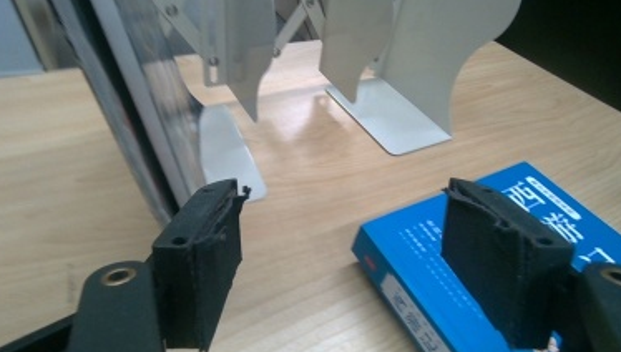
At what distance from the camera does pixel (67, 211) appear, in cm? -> 25.9 centimeters
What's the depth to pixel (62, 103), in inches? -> 13.7 inches
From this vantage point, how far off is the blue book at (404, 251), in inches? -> 8.8 inches
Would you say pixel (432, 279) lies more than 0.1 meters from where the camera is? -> Yes
